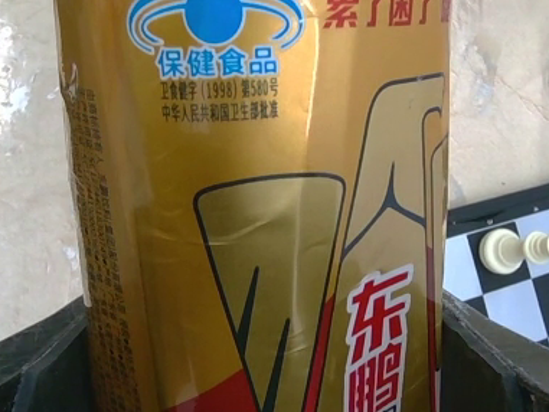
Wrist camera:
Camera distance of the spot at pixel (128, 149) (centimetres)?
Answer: Looks like 7.3 cm.
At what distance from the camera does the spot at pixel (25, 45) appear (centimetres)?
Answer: The camera is 28.9 cm from the spot at pixel (25, 45).
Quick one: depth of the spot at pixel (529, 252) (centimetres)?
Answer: Close to 28.8 cm.
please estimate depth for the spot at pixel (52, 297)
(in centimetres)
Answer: It's roughly 27.6 cm from the lens.
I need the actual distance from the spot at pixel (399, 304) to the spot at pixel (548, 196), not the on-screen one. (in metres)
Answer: The distance is about 0.290 m.
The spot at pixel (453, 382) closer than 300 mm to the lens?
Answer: yep
